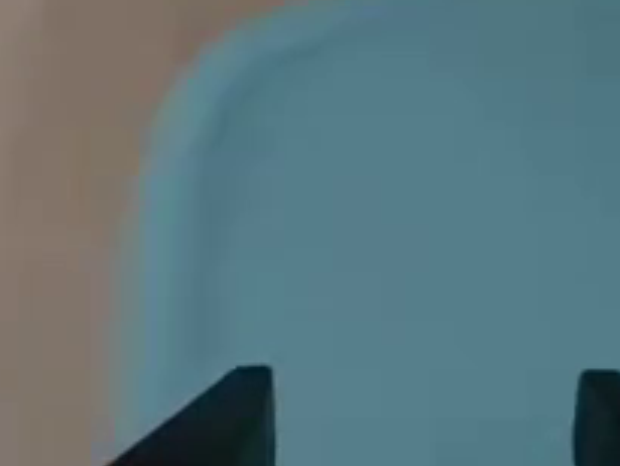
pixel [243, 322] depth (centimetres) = 23
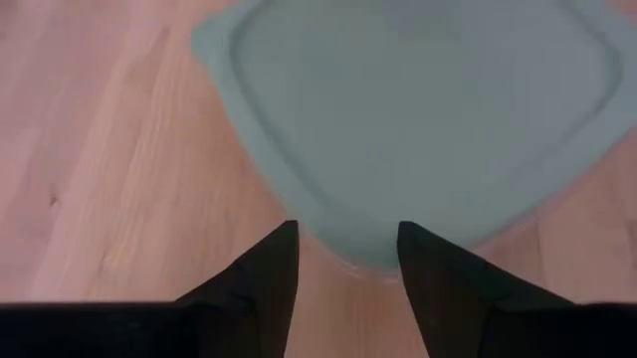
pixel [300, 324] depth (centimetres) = 17
